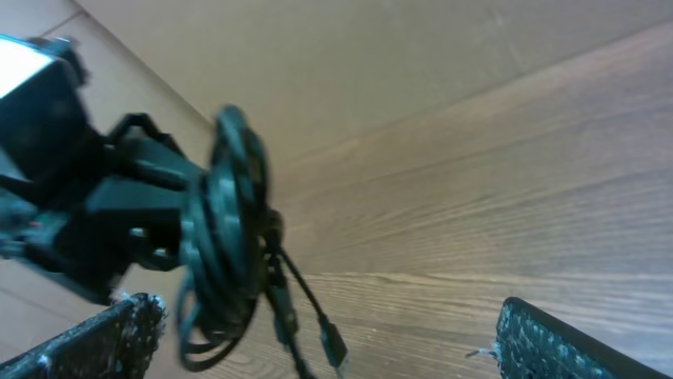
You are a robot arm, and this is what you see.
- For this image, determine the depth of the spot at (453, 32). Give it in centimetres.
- 57.5 cm
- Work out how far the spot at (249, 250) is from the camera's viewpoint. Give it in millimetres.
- 118 mm
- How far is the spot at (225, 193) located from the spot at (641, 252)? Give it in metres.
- 0.386 m
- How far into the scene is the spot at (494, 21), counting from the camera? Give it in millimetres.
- 538 mm
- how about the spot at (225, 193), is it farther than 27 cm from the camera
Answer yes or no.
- no
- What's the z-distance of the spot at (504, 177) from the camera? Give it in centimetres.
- 47.4 cm
